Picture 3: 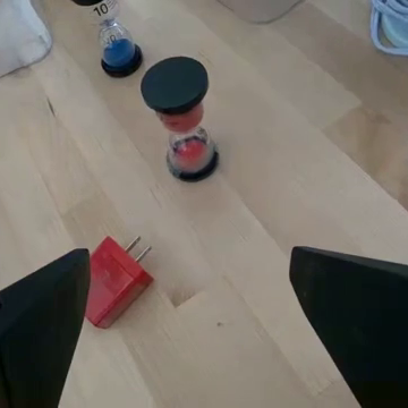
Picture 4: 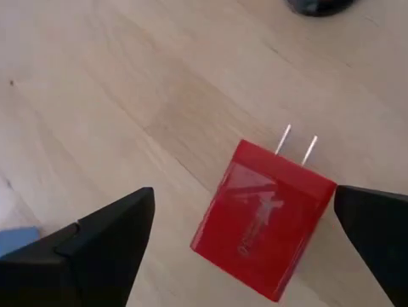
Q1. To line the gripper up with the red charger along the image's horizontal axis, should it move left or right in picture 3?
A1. Left.

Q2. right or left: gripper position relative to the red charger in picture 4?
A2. Left.

